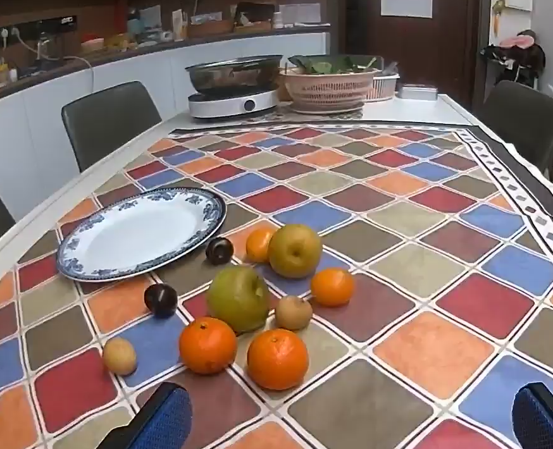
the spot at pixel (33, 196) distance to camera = 114.6 centimeters
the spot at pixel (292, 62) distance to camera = 102.0 centimeters
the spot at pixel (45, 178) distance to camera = 120.3 centimeters
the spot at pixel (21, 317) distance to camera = 34.4 centimeters
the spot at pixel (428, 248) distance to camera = 37.0 centimeters
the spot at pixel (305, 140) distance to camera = 73.9 centimeters
